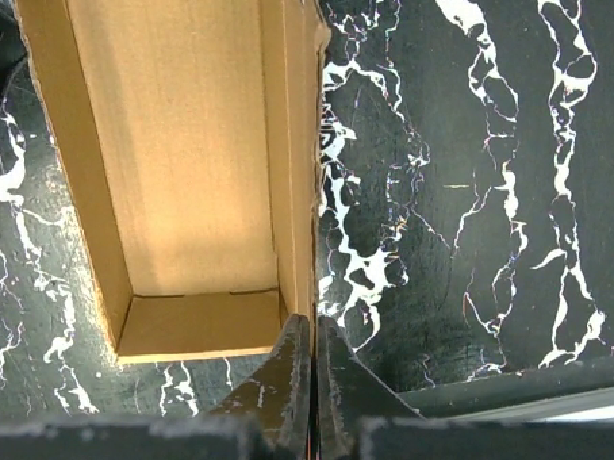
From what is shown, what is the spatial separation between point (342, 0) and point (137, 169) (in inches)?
5.50

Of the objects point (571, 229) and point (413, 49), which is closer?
point (413, 49)

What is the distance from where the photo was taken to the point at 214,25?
0.26 m

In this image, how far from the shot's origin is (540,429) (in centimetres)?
3.3

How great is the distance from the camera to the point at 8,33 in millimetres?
233

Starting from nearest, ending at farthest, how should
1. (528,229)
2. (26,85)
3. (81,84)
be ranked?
(81,84), (26,85), (528,229)

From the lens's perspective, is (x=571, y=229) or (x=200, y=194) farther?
(x=571, y=229)

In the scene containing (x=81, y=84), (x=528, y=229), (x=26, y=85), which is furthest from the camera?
(x=528, y=229)

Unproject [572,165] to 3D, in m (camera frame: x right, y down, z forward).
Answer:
(0.161, -0.039, 0.318)

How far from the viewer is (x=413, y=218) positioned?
1.050ft

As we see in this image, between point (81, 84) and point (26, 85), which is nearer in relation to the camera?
point (81, 84)

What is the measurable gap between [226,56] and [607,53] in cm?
21.4

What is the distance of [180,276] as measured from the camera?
0.31 metres

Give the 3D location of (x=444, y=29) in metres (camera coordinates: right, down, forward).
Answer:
(0.074, -0.108, 0.290)

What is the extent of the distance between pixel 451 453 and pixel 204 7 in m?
0.26

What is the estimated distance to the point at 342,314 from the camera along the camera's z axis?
0.34 meters

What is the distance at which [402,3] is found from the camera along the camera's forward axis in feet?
0.94

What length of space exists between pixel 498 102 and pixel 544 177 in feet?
0.18

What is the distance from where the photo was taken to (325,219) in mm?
316

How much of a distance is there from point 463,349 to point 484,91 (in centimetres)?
16.6

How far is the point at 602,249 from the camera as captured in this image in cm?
33.6

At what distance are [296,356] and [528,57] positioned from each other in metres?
0.26

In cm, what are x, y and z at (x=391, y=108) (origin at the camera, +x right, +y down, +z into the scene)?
(4.8, -6.8, 30.0)
